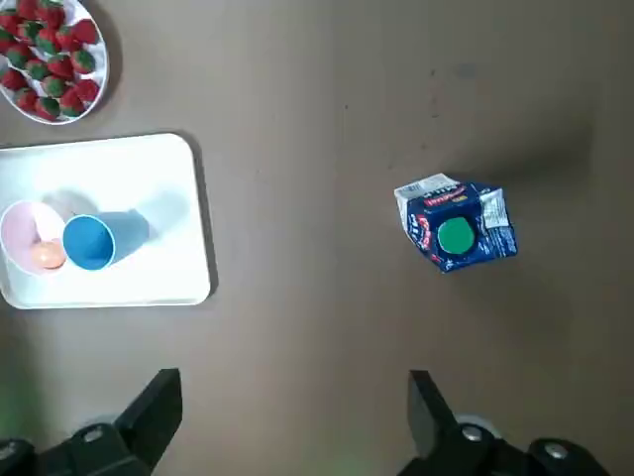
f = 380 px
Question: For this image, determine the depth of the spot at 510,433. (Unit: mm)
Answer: 600 mm.

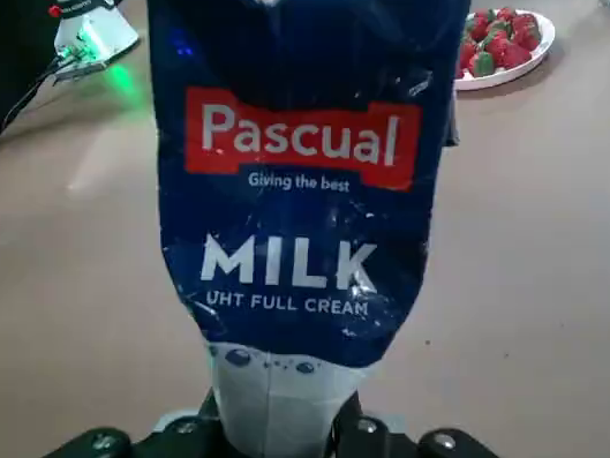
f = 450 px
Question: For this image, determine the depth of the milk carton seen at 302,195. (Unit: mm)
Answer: 86 mm.

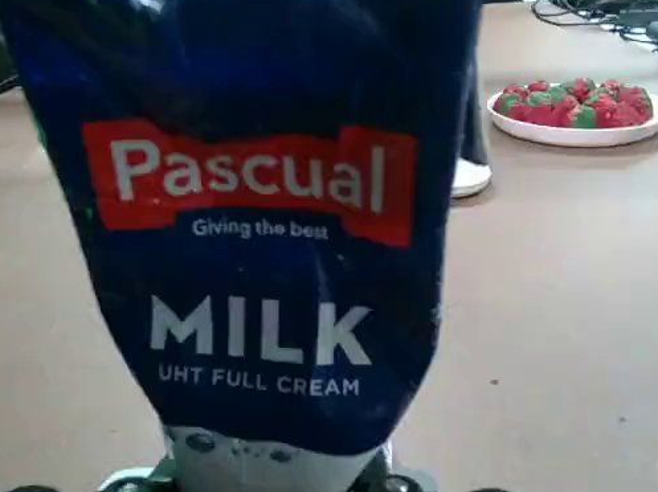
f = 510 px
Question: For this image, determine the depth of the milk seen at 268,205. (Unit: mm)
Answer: 81 mm.

